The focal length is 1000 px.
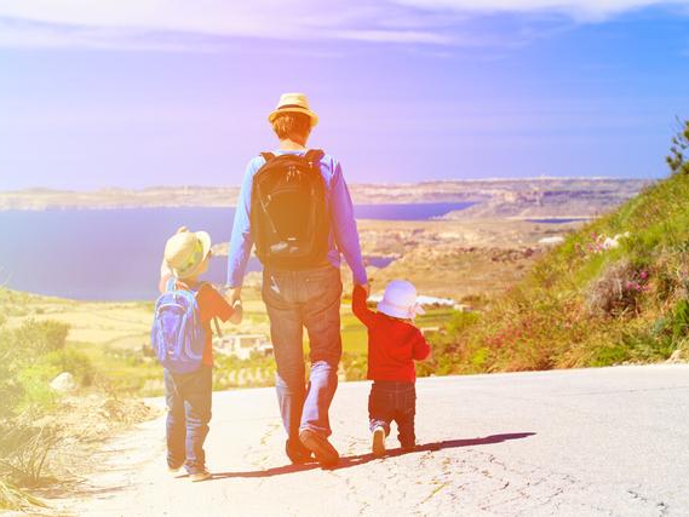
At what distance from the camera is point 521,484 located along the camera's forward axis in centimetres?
576

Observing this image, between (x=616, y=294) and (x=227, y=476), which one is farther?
(x=616, y=294)

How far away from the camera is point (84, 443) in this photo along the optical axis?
352 inches

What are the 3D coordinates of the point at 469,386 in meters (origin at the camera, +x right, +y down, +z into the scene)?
(1.38, 1.42, 11.06)

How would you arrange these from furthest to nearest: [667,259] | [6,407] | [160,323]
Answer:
1. [667,259]
2. [6,407]
3. [160,323]

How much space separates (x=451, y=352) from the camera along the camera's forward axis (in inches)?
683

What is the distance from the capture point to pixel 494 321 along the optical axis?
17080mm

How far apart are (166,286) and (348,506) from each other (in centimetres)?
206

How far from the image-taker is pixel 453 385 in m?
11.4

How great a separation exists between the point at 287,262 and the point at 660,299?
8704mm

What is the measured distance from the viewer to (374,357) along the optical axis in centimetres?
699

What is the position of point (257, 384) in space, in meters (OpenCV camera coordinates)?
(-3.17, 4.58, 36.14)

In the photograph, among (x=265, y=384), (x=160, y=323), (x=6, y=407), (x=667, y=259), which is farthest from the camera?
(x=265, y=384)

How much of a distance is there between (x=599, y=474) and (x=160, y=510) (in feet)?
8.75

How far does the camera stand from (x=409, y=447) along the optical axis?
22.9 feet

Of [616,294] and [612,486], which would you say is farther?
[616,294]

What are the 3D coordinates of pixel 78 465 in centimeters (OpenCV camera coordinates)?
(-209, 162, 779)

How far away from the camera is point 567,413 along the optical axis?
26.4 feet

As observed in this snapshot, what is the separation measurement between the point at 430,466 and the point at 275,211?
6.28 feet

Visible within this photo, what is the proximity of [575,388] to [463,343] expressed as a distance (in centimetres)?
768

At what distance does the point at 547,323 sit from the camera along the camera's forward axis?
14958mm

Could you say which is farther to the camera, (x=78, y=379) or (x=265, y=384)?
(x=265, y=384)

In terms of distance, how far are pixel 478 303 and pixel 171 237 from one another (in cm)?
1554
